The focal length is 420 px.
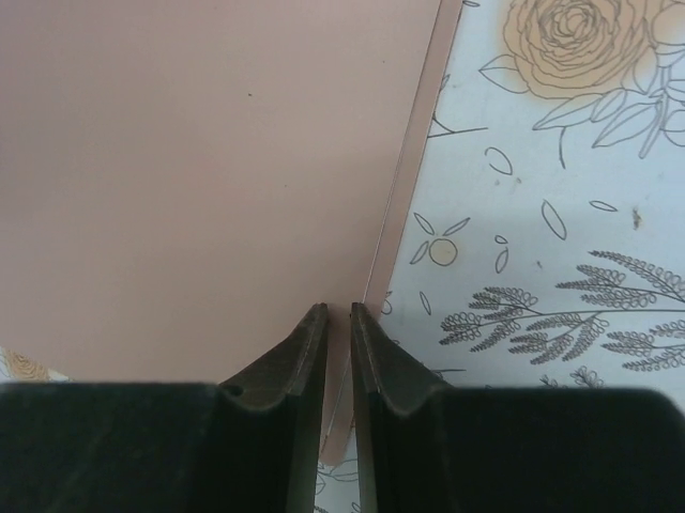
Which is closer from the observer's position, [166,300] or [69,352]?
[166,300]

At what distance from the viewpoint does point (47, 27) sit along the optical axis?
0.186m

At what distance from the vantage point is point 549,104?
0.408ft

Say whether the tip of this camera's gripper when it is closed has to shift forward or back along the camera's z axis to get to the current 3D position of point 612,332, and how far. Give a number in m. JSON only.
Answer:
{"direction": "back", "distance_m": 0.025}

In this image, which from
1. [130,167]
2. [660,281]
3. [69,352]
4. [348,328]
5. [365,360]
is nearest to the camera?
[365,360]

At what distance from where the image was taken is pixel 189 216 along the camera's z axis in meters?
0.171

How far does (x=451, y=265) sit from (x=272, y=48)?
101mm

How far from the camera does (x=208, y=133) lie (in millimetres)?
164

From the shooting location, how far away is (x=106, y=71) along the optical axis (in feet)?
0.584

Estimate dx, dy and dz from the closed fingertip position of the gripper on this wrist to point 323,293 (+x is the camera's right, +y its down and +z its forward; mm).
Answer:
(-6, -7, 6)

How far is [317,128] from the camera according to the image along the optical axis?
5.89 inches

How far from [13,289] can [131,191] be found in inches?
3.75

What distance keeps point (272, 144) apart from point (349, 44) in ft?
0.144

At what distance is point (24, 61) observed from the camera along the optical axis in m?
0.193

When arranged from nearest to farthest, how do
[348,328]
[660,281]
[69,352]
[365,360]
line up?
[365,360], [660,281], [348,328], [69,352]

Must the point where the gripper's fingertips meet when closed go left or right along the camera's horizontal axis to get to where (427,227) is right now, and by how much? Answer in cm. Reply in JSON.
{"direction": "right", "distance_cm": 3.0}

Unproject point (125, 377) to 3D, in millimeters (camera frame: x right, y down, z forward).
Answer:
(-101, 54, 193)

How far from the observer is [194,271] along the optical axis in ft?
0.570

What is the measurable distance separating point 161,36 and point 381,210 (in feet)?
0.378

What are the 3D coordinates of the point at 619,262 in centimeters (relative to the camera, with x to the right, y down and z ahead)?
(8.1, 0.0, 12.2)

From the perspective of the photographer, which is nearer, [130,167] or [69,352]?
[130,167]

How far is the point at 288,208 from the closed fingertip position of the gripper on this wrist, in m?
0.044

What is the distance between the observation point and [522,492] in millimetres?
29

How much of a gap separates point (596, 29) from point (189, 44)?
0.141m

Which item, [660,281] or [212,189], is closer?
[660,281]

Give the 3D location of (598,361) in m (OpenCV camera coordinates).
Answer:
(0.078, 0.031, 0.127)

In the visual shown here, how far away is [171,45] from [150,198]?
2.44 inches
